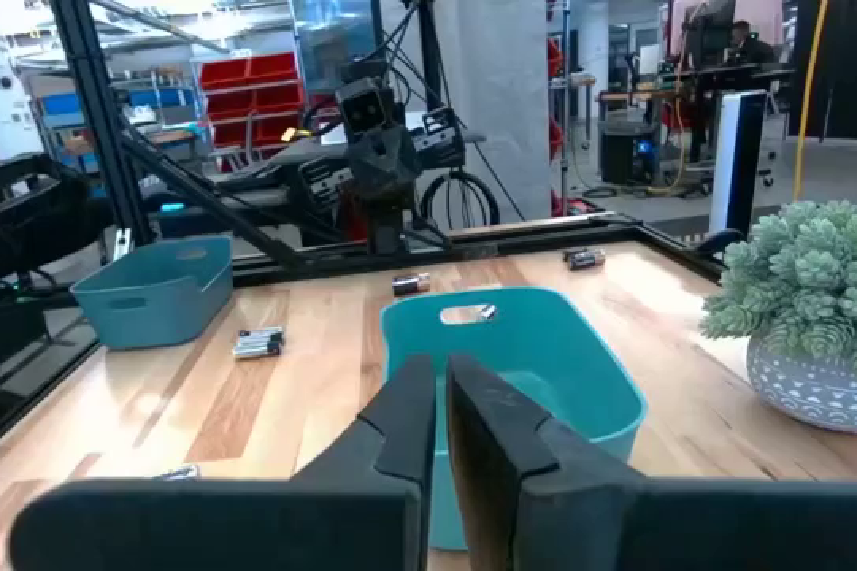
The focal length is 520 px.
Q1. Is the teal tray located at [535, 343] further left than the gripper is? (yes/no)
A1. no

Q2. Measured only along the gripper's pointing direction, how far away from the fingertips is the teal tray located at [535, 343]?
A2. 11.4 inches

